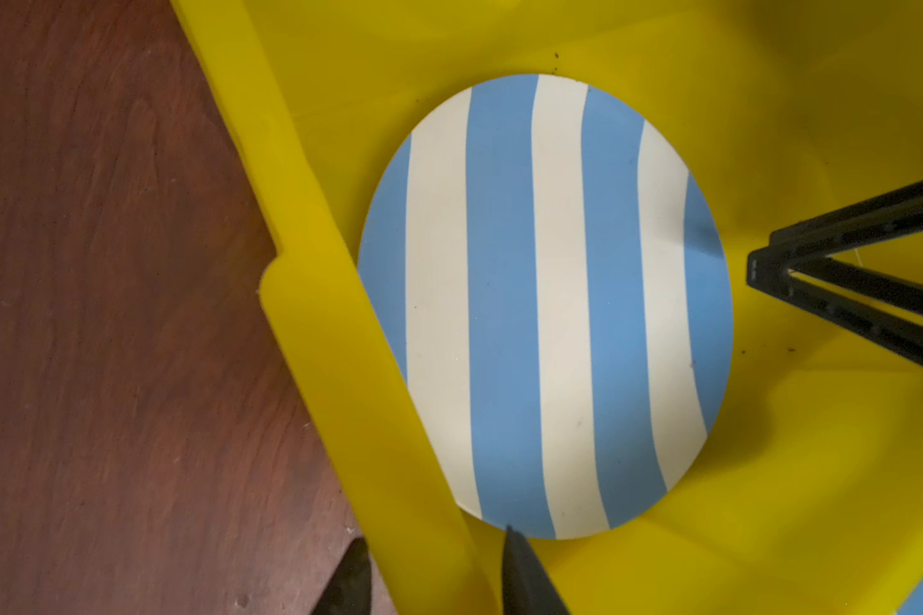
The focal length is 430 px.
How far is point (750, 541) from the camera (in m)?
0.163
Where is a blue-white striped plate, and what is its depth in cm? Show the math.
Location: (542, 265)
Edge pixels: (469, 88), (647, 509)
Size in the image = √((647 - 469)² + (509 - 88)²) = 457 px
Real size ≈ 19.8 cm
Distance from the camera = focal length × real size / size in the image = 430 × 19.8 / 457 = 18.6 cm
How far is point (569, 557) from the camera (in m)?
0.190
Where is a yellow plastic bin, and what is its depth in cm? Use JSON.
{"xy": [793, 36], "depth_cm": 27.5}
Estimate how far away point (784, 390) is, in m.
0.234
